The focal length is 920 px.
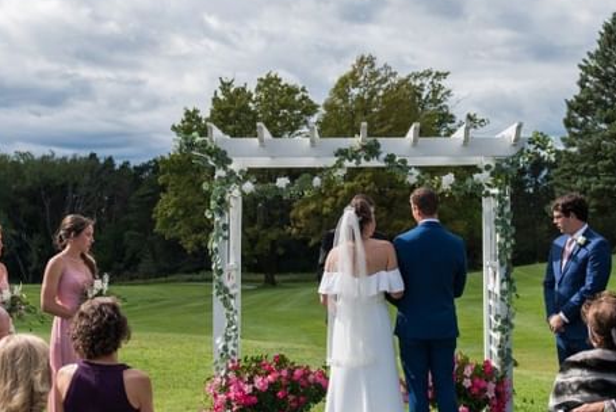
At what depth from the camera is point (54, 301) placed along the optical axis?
6.95 metres

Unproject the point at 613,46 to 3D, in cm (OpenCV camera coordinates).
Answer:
(1399, -726, 4097)

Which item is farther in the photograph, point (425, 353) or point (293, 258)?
point (293, 258)

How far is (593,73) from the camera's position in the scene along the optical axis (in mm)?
41255

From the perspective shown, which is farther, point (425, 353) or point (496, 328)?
point (496, 328)

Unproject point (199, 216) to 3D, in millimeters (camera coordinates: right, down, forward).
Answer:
(-3919, 352, 33812)

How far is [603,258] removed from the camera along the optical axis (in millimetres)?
6906

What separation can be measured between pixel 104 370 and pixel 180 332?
16200mm

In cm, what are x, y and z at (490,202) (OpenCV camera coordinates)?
(178, -3, 885)

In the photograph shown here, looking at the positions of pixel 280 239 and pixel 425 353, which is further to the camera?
pixel 280 239

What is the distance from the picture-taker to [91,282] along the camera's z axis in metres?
7.15

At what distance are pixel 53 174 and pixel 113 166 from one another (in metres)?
3.63

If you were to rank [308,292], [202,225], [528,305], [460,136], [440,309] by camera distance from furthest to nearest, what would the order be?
1. [202,225]
2. [308,292]
3. [528,305]
4. [460,136]
5. [440,309]

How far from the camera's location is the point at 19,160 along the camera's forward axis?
190ft

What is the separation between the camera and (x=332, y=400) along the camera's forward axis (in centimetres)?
703

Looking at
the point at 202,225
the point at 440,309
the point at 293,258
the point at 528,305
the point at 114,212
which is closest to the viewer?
the point at 440,309

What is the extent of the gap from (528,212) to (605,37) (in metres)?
10.5

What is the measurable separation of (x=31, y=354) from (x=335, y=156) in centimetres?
547

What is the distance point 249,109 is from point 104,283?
27.4 meters

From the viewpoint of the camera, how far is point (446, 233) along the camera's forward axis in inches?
274

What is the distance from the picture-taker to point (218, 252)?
8581 millimetres

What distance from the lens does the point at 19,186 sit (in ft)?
177

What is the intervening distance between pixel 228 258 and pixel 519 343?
9.36 m
